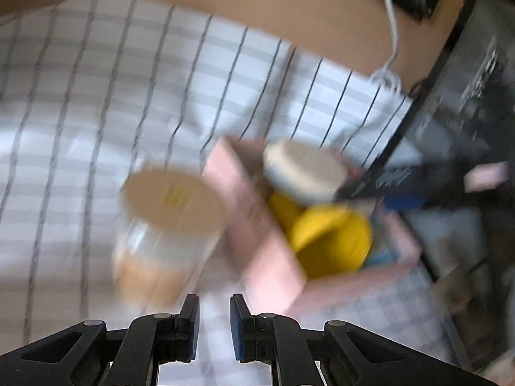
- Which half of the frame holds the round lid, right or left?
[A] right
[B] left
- [B]
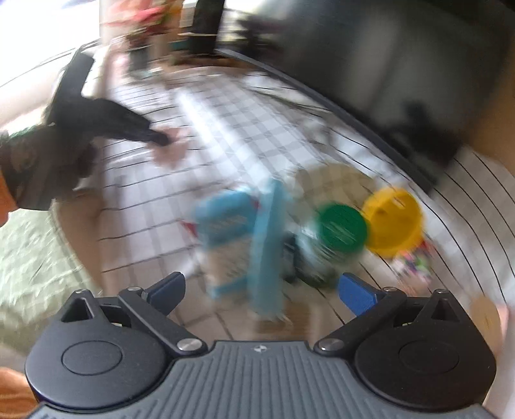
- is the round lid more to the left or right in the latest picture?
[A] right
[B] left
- [A]
